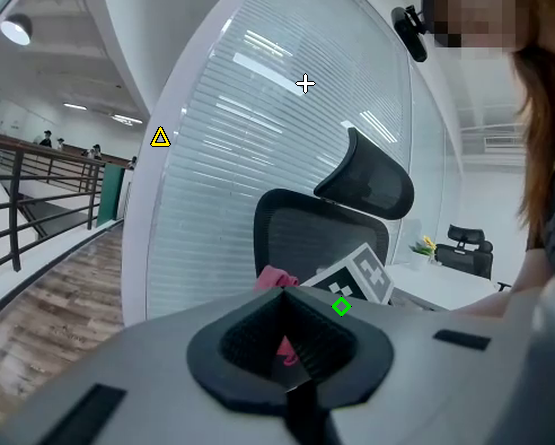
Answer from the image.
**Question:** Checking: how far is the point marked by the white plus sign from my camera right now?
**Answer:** 41.5 cm

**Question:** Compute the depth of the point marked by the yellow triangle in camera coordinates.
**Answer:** 26.7 cm

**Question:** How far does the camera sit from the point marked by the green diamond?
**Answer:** 6.8 cm

